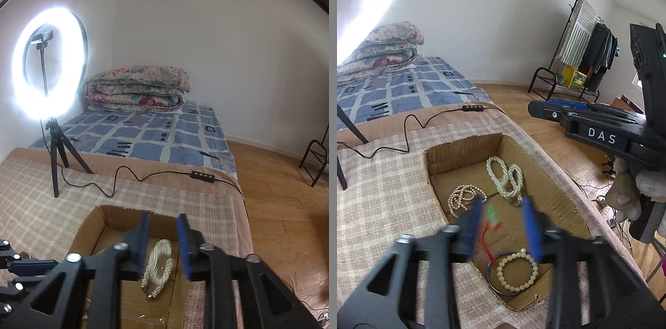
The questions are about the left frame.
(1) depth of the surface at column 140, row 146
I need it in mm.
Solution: 608
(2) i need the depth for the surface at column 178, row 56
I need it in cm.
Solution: 115.4
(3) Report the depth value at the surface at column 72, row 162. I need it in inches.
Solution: 18.4
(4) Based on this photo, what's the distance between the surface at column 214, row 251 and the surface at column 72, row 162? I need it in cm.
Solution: 52.7
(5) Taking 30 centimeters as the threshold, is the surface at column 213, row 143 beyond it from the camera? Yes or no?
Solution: yes
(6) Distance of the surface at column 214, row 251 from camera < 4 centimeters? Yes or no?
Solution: no
